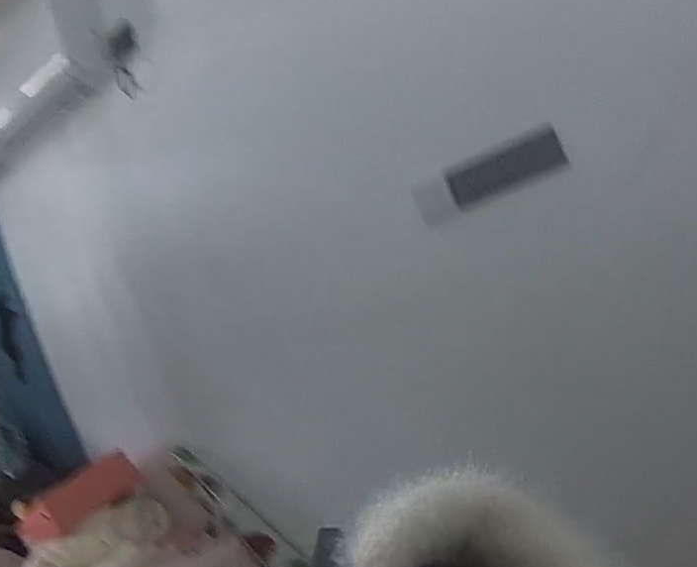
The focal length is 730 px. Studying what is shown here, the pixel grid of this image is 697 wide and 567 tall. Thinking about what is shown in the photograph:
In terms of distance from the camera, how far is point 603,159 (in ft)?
4.835

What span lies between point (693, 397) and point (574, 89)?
69.8 centimetres

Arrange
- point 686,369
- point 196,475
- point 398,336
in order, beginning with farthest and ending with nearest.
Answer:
point 196,475 > point 398,336 > point 686,369

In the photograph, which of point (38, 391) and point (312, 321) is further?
point (38, 391)

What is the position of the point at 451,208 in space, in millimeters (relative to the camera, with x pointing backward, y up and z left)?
(-1658, 171, -232)

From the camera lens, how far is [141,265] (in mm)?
2122

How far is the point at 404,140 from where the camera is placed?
5.508 ft

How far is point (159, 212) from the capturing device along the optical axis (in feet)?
6.734

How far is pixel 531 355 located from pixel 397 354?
1.097 feet

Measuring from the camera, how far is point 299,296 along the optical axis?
188.8cm

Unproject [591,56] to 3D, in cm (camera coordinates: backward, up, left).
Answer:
(-144.7, 48.5, -50.2)

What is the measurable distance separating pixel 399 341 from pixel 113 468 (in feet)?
3.265

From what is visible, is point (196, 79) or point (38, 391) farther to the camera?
point (38, 391)

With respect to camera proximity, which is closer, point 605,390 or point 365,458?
point 605,390

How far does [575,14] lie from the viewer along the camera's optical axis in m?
1.445

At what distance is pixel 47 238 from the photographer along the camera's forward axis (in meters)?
2.312

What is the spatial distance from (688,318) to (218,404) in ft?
4.252

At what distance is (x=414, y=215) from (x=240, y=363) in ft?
2.181

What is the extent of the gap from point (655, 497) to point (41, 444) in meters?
1.833

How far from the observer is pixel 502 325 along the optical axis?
1.641 metres

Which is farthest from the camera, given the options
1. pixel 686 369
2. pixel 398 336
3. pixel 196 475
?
pixel 196 475

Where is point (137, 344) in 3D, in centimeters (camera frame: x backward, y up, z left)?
(-219.4, -17.7, 64.4)

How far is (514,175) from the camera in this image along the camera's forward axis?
1575mm
